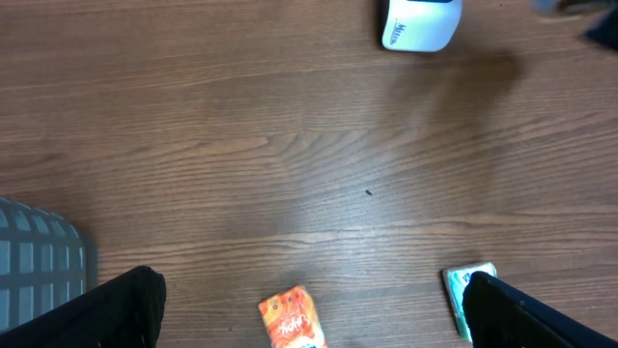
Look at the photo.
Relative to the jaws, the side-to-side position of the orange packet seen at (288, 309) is 2.3 cm to the left.
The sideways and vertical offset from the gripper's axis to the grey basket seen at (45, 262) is 21.7 cm to the left and 10.5 cm down.
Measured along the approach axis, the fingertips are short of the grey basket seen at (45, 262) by 12.6 cm.
